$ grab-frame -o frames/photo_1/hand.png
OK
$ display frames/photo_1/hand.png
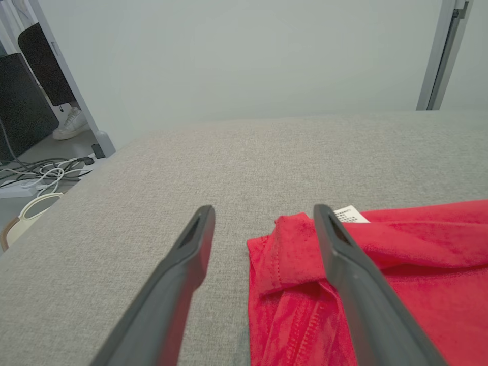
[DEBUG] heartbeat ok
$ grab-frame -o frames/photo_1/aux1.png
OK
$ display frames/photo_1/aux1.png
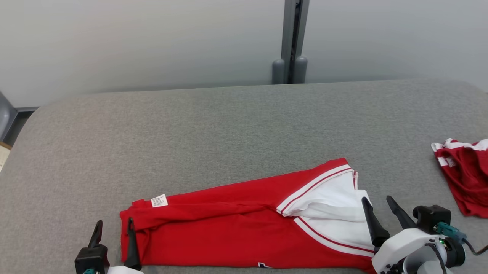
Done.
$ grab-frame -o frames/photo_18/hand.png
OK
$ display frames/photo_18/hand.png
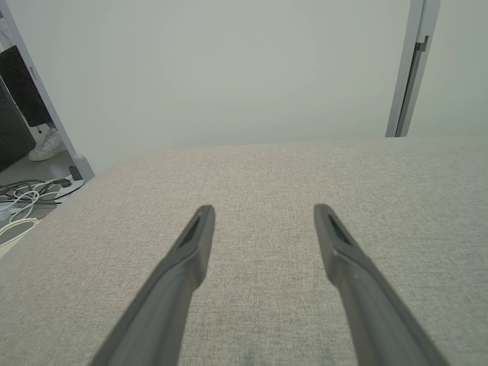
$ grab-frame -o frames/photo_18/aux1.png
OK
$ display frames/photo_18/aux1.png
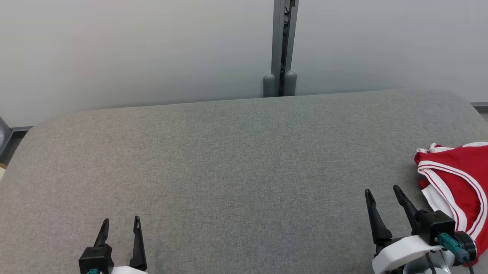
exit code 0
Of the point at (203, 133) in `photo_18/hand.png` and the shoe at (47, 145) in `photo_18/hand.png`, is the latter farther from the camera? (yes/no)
Yes.
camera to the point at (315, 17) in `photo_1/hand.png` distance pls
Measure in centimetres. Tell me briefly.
Around 53.2 cm.
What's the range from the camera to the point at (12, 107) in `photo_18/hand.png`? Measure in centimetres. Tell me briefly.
133.8 cm or so.
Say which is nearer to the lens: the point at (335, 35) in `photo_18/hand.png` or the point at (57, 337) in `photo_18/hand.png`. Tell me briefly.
The point at (57, 337) in `photo_18/hand.png` is closest.
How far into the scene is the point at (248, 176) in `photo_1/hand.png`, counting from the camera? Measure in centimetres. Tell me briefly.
Estimated at 28.0 cm.
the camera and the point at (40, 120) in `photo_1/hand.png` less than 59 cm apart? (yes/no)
No.
